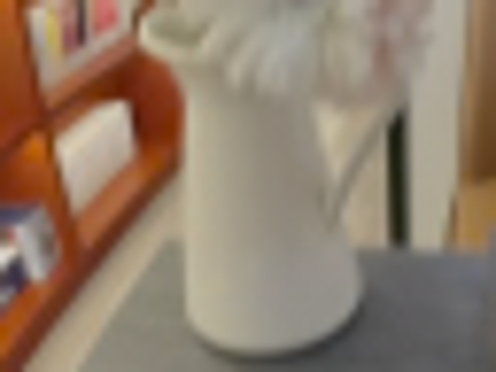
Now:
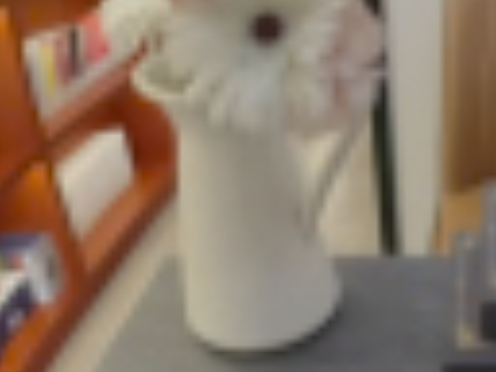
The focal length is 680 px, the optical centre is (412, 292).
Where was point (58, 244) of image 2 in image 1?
[53, 218]
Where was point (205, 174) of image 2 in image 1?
[216, 146]
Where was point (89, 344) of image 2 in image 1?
[81, 324]
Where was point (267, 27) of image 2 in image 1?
out of view
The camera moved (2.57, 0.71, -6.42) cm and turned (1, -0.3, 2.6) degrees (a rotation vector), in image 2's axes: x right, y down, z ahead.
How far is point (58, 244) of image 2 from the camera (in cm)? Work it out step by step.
Same point in image 1: (53, 218)
Lens distortion: too large to triangulate
Depth ~ 173.9 cm
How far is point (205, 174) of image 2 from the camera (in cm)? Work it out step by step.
Same point in image 1: (216, 146)
Lens distortion: too large to triangulate
Depth ~ 45.0 cm
